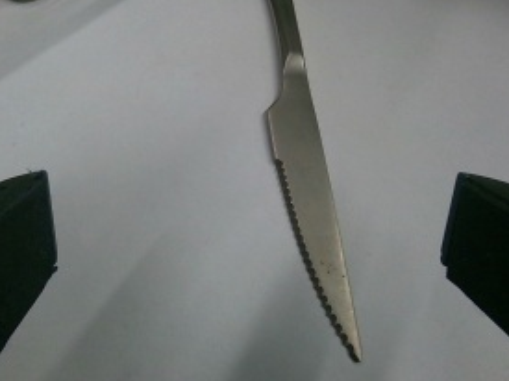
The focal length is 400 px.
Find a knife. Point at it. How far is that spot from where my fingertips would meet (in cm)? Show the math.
Where the fingertips would meet: at (247, 186), depth ≈ 11.4 cm
Knife: at (302, 159), depth ≈ 15.8 cm
Ahead = object depth - fingertip depth = 15.8 - 11.4 = 4.4 cm
Right of the fingertips ≈ 2.6 cm
Down from the fingertips ≈ -0.7 cm
Distance = sqrt(ahead^2 + right^2 + down^2) = sqrt(4.4^2 + 2.6^2 + (-0.7)^2) = 5.2 cm
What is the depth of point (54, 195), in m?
0.14
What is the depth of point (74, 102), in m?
0.16
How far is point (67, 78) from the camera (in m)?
0.17
